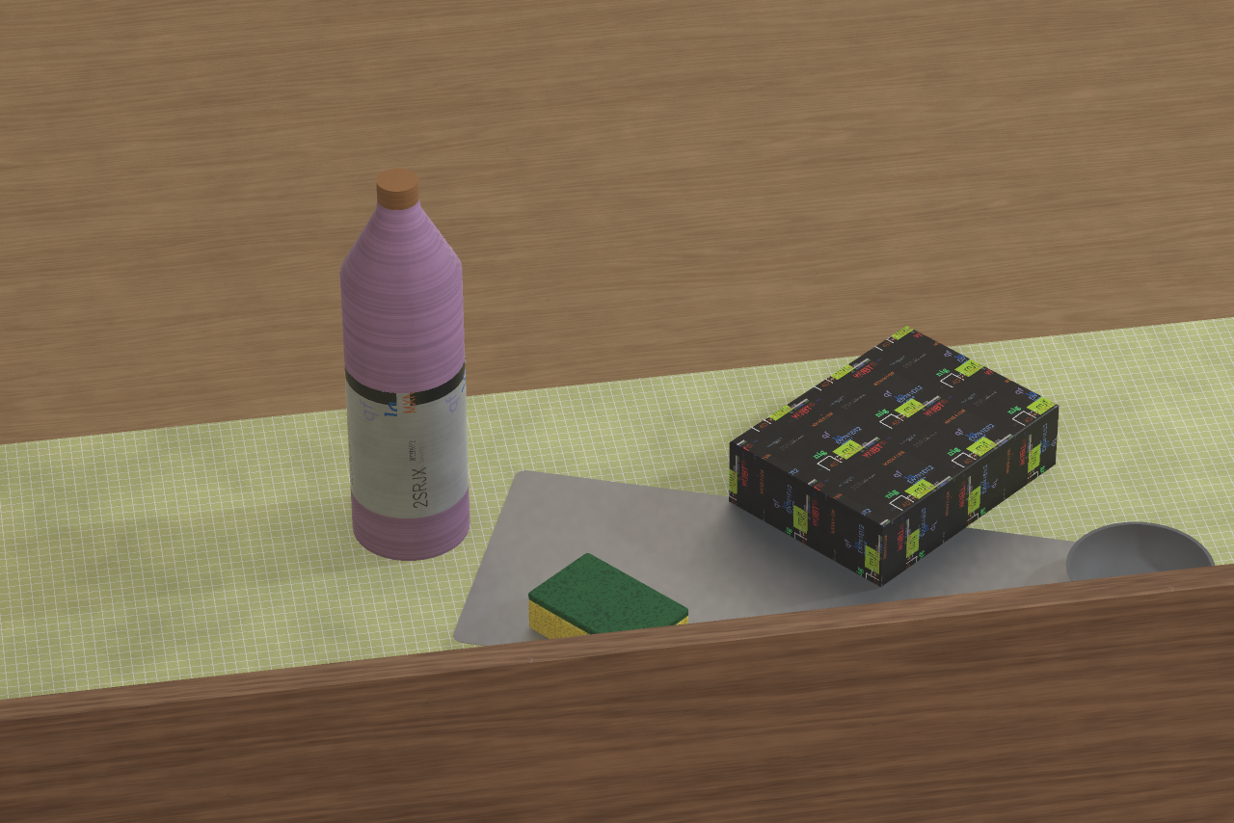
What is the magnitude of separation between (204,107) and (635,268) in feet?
1.967

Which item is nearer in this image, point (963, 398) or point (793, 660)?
point (793, 660)

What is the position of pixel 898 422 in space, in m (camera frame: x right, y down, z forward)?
(0.211, 0.008, 3.552)

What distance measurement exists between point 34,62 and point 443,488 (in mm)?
2234

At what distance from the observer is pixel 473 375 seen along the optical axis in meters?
5.093

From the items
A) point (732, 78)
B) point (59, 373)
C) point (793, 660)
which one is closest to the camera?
point (793, 660)

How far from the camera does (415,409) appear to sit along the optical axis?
135.14 inches

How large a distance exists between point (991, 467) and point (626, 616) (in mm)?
317

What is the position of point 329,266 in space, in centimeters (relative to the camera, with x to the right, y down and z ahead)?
(-31.9, -16.1, 525.8)

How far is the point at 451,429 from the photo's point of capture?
3463 millimetres

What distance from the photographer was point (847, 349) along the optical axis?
512.7cm

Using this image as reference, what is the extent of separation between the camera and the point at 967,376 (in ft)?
11.807

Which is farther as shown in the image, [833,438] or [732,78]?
[732,78]

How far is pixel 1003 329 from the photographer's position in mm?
5155

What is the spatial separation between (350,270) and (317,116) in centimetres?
212.7

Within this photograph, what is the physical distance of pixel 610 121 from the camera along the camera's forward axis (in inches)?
216.06

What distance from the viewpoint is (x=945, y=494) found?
11.480ft
